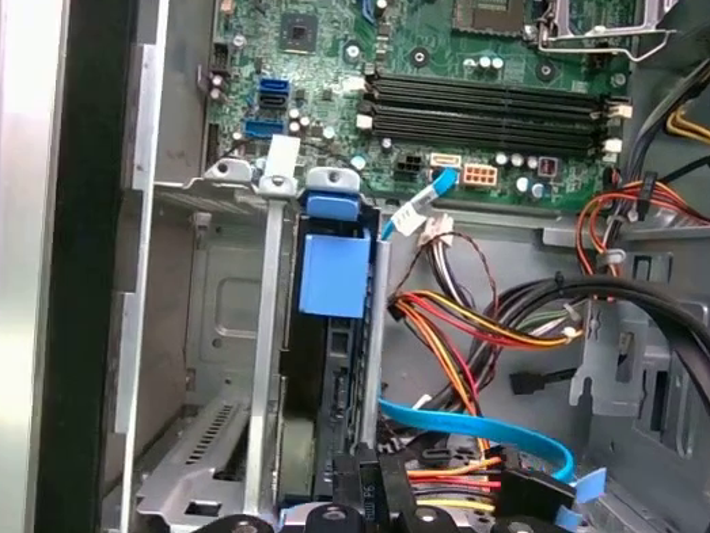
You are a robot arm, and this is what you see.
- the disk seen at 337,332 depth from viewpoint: 18 centimetres
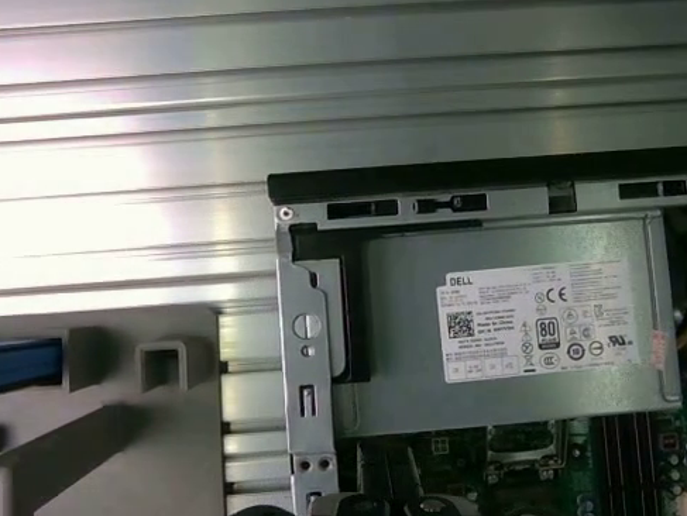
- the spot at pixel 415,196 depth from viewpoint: 21 centimetres
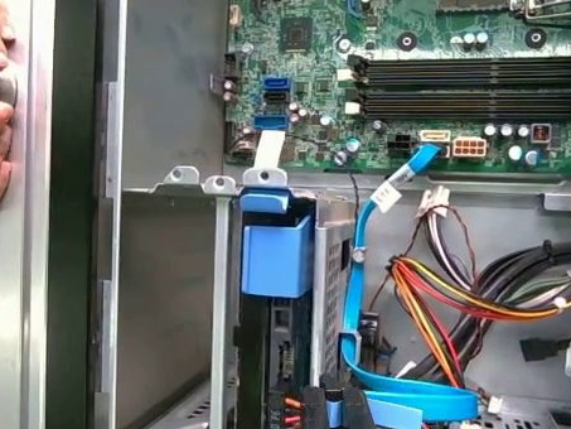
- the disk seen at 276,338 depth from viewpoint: 19 centimetres
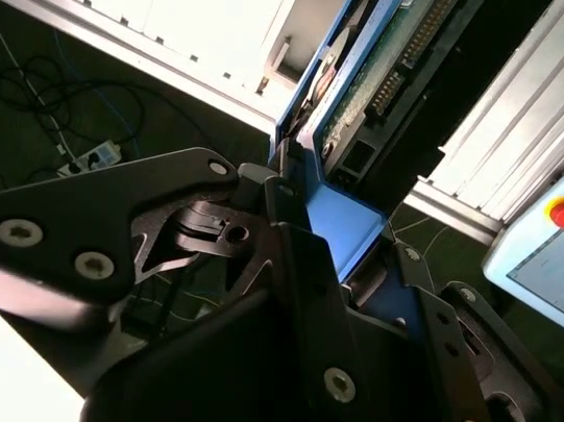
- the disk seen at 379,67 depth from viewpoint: 13 centimetres
